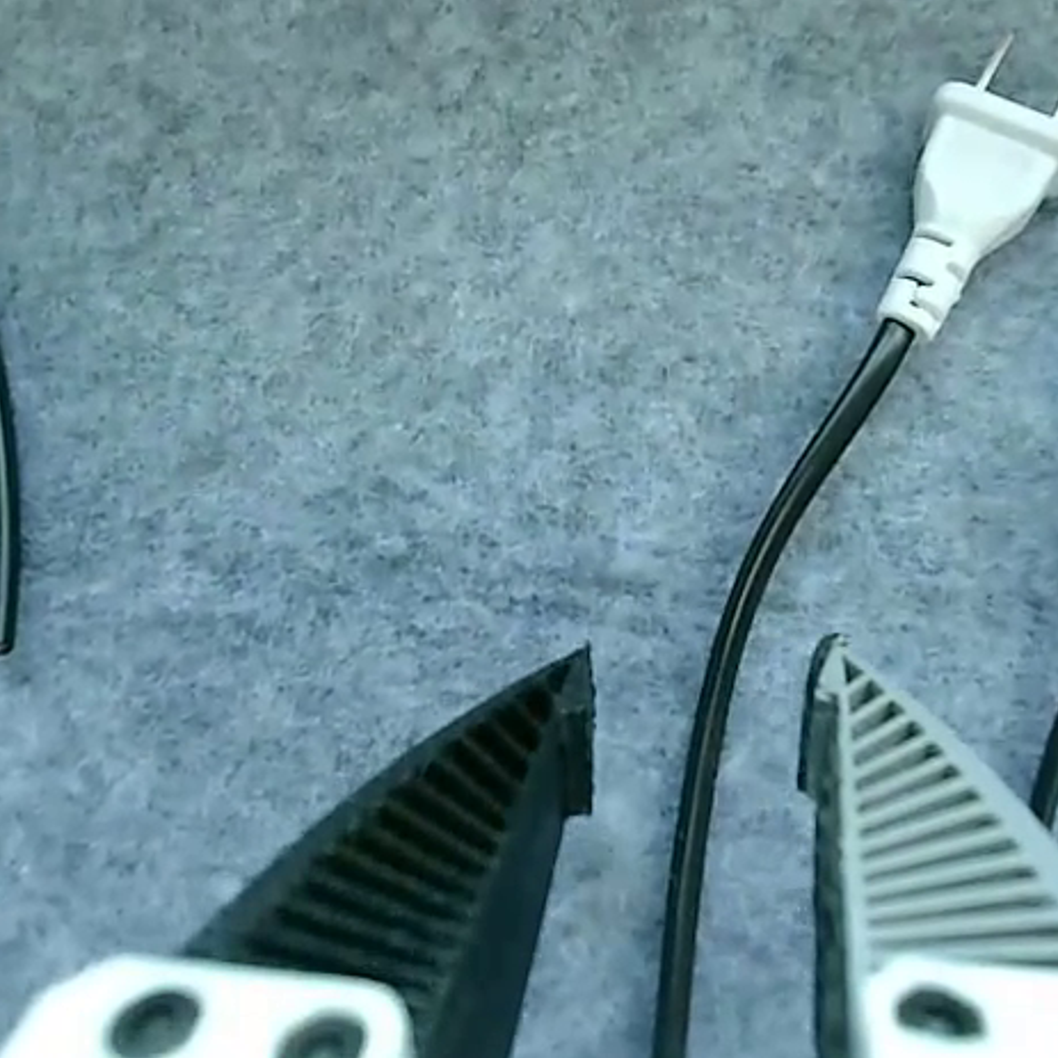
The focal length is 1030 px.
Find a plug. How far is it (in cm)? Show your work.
Location: (995, 158)
Endpoints: (916, 175), (1038, 207)
Apparent size = √((1038 − 916)² + (207 − 175)²) = 126 px
Physical size ≈ 1.8 cm
Depth = focal length × physical size ÷ apparent size = 1030 × 1.8 ÷ 126 = 14.7 cm
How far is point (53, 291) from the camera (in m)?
0.168
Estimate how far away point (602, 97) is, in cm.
17.0
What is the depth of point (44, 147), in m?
0.174
